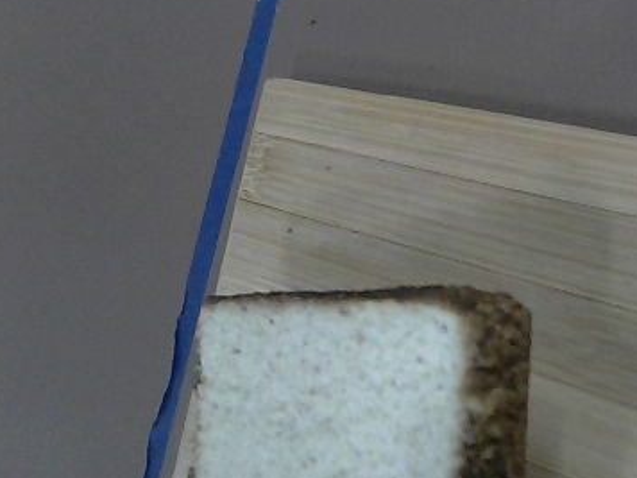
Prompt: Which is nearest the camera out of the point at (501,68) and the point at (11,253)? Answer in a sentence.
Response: In this photo, of the point at (501,68) and the point at (11,253), the one closer to the camera is the point at (501,68).

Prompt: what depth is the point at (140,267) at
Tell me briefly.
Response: The depth at the point at (140,267) is 13.1 inches.

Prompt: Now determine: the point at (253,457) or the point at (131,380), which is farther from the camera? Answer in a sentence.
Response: Of the point at (253,457) and the point at (131,380), the more distant from the viewpoint is the point at (131,380).

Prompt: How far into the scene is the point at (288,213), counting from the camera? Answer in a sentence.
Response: The estimated depth of the point at (288,213) from the camera is 10.6 inches.

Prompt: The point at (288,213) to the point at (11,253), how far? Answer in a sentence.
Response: A string stretched from the point at (288,213) to the point at (11,253) would measure 6.8 inches.

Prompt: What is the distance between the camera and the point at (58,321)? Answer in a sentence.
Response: Along the camera's viewing axis, the point at (58,321) is 14.2 inches out.

